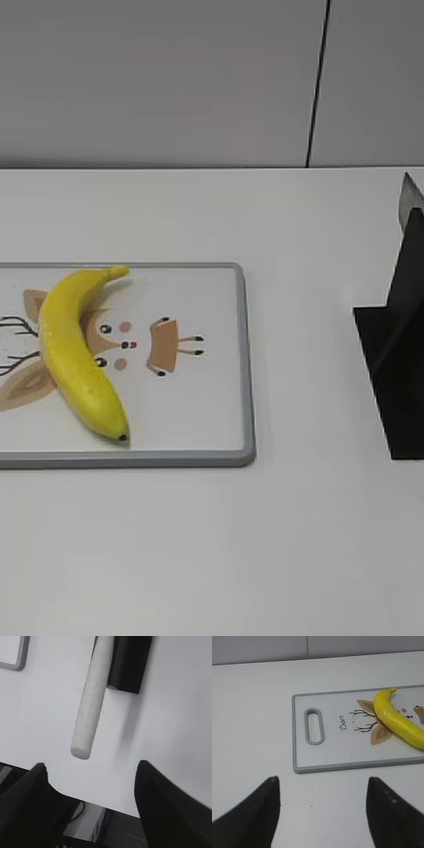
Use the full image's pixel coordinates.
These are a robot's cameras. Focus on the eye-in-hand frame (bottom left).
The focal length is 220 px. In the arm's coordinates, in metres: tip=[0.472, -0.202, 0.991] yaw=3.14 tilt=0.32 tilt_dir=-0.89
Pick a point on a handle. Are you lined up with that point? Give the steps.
Handle: pixel (91, 698)
Going straight down, the gripper lands at: (117, 725)
Gap right in the picture: about -0.012 m
Gap up in the picture: about 0.043 m
Picture right, in the arm's axes = (cos(yaw), sin(yaw)) = (cos(3.14), sin(3.14)) = (-1.000, 0.002)
Picture up, in the arm's axes = (-sin(yaw), cos(yaw)) = (-0.002, -1.000)
Move = gap right * picture right + gap up * picture up = -0.012 * (-1.000, 0.002) + 0.043 * (-0.002, -1.000) = (0.012, -0.043) m
Target = tip + move = (0.472, -0.202) + (0.012, -0.043) = (0.484, -0.245) m
Length of the move = sqrt(0.012^2 + (-0.043)^2) = 0.045 m
Lined up (within 0.02 m)? 0.045 >= 0.02, so no
